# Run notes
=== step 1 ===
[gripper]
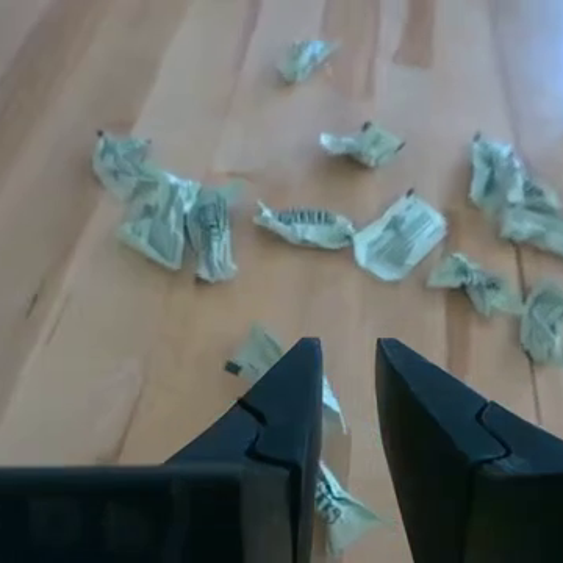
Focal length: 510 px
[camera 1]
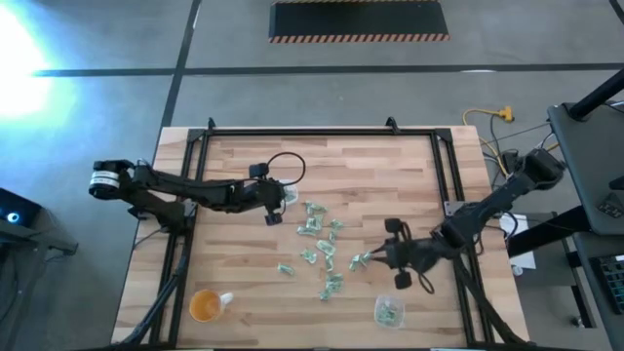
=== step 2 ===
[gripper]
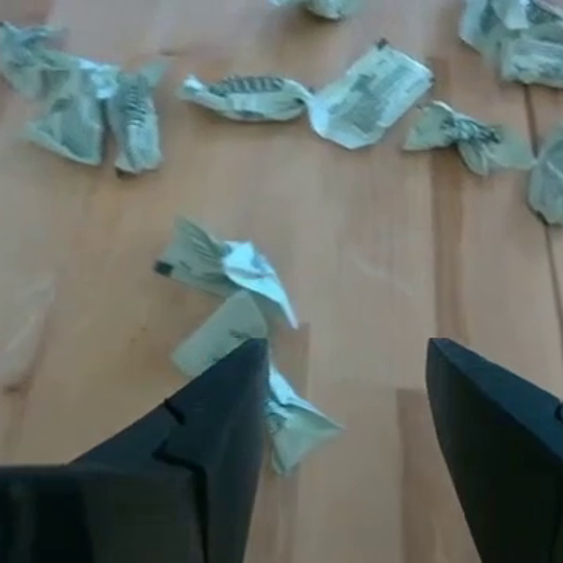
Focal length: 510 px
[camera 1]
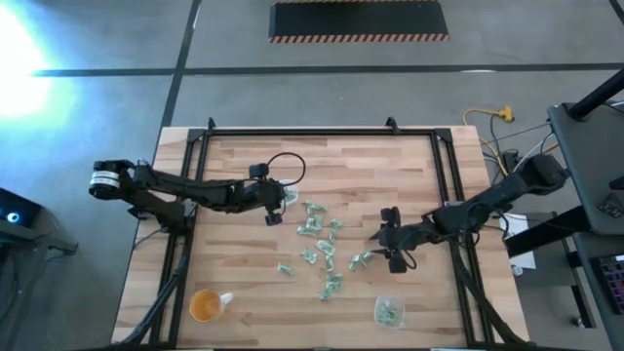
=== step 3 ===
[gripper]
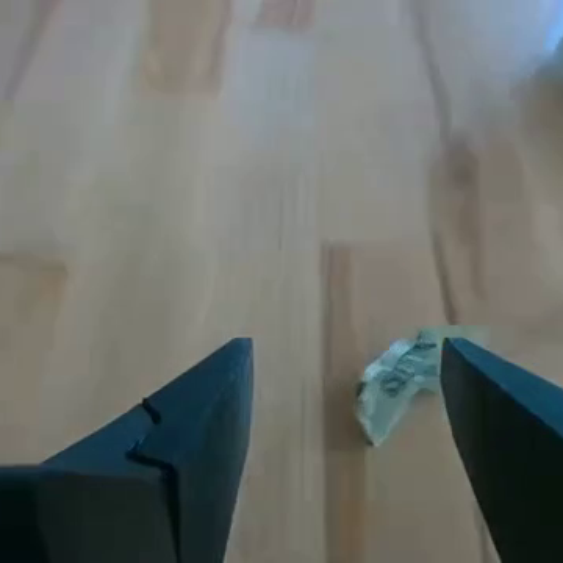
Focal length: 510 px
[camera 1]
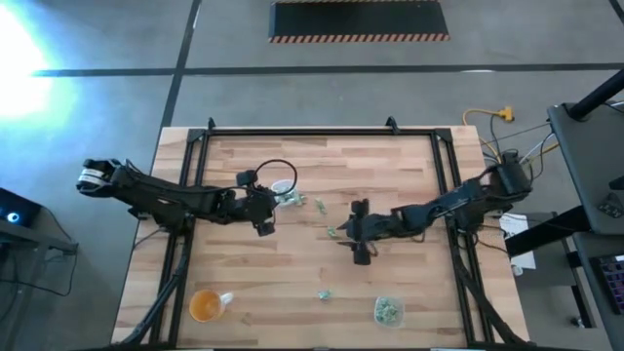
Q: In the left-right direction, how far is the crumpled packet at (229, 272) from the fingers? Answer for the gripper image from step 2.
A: 1.4 in to the left.
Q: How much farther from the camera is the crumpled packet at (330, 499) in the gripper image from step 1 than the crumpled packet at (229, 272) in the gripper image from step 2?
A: 1.2 in.
